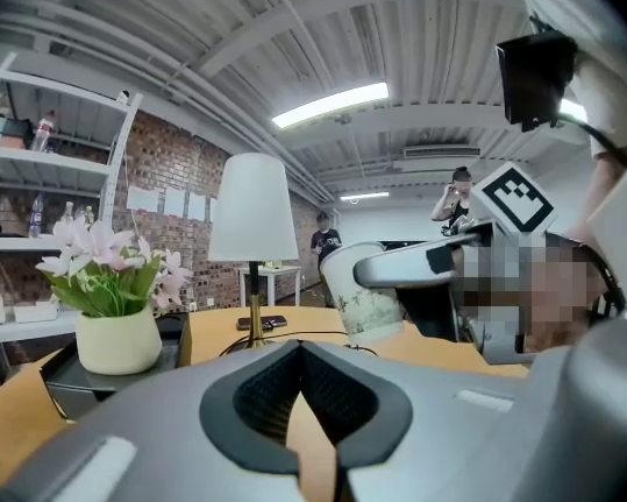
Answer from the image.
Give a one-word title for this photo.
Workshop
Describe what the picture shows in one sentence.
A wide-angle view over a wooden table with a white-shaded lamp, a pot of pale pink flowers and a patterned cup at a gripper, in a room with a brick wall, shelves and two people in the background.
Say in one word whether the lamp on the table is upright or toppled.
Upright
How far does the held cup @ [375, 297] lie from the point of view of this shot?
6in.
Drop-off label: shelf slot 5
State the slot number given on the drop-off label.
Slot 5
Could you estimate how far point [432, 226] is from the camera?
173in.
